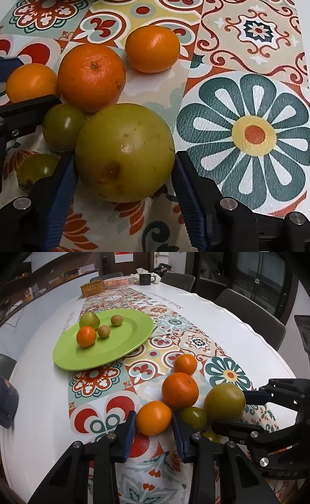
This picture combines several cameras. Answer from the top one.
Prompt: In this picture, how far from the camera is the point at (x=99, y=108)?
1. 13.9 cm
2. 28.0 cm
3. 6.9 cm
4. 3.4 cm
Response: 1.

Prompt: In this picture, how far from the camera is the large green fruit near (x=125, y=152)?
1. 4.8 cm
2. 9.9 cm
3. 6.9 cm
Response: 2.

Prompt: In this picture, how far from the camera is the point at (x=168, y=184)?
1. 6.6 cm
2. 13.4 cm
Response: 2.

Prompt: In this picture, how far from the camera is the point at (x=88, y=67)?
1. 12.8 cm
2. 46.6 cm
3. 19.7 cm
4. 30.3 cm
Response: 1.

